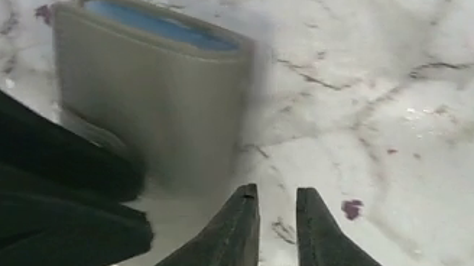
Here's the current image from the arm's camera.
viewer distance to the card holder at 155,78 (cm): 19.3
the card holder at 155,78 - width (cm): 7.0
